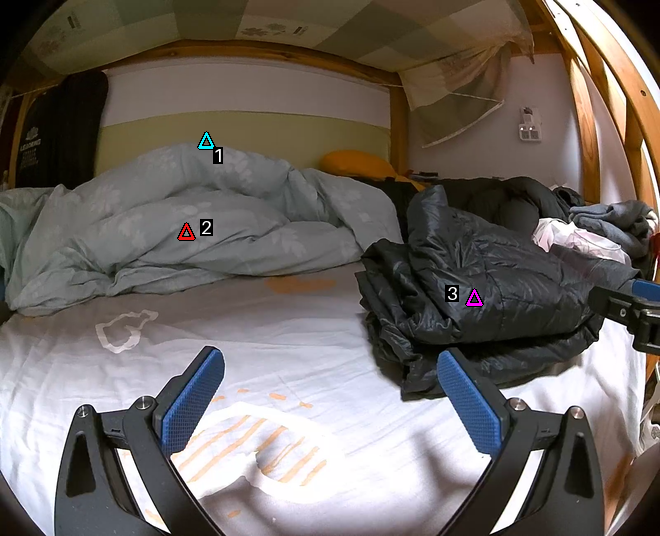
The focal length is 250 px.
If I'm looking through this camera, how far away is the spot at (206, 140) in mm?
825

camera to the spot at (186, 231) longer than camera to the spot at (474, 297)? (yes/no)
Yes

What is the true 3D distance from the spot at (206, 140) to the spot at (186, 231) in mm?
656

